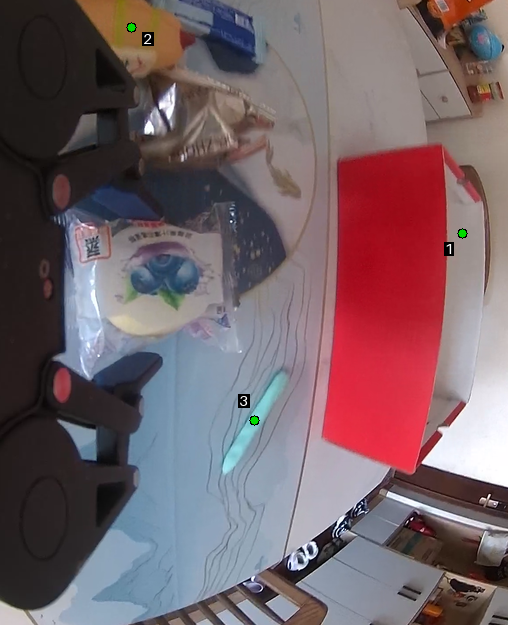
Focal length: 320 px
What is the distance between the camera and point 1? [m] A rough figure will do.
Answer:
0.37 m
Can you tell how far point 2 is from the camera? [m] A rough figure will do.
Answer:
0.10 m
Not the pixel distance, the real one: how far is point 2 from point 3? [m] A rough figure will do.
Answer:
0.27 m
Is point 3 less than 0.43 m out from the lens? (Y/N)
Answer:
Y
